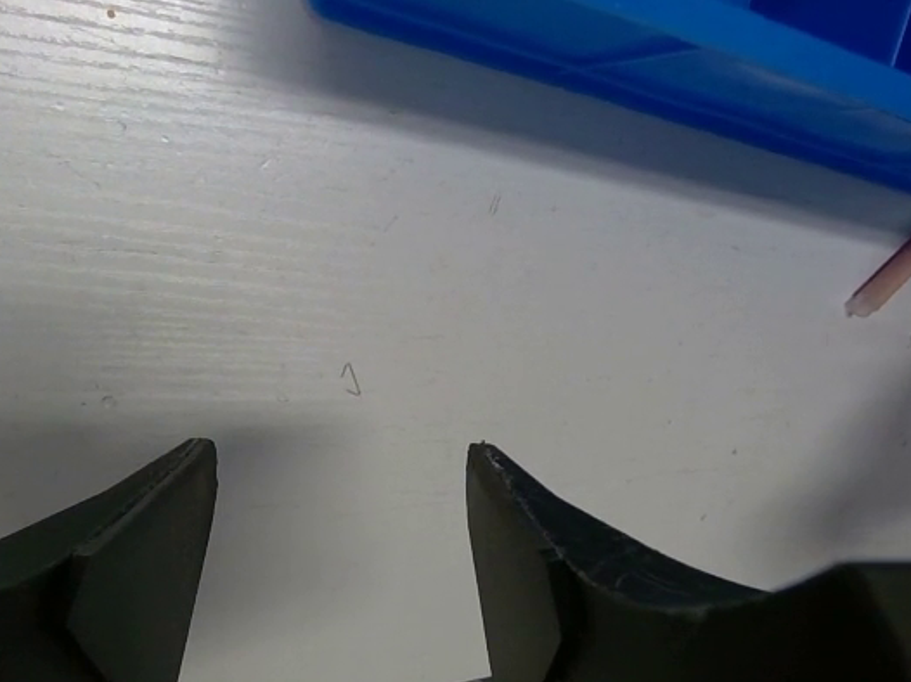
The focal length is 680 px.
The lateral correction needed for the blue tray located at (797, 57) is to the right.
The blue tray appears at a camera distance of 15.9cm.
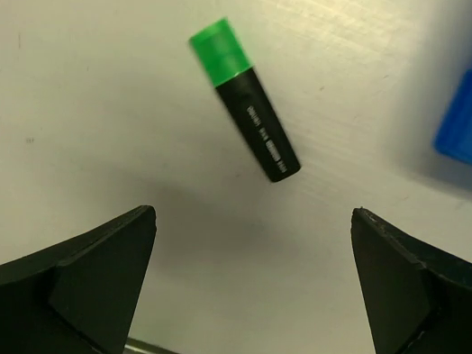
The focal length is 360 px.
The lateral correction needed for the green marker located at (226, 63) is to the left.
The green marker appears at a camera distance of 20.9cm.
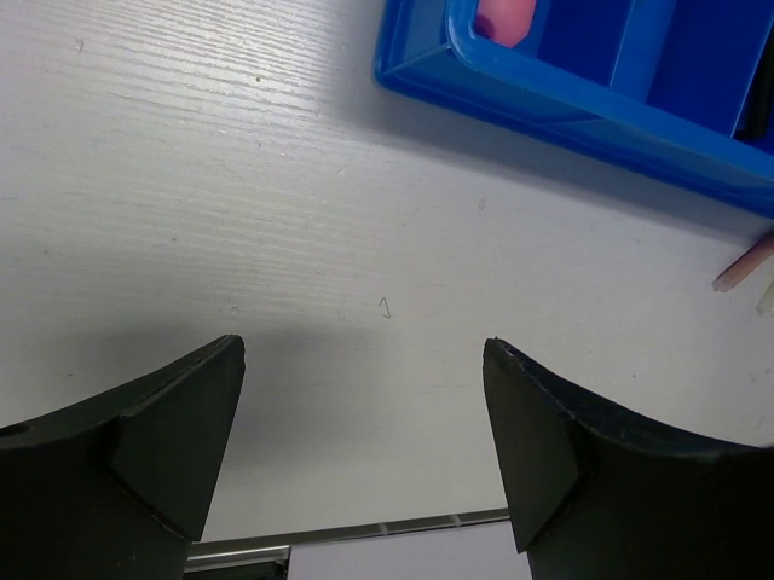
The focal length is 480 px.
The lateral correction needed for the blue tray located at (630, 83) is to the right.
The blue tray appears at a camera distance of 27.3cm.
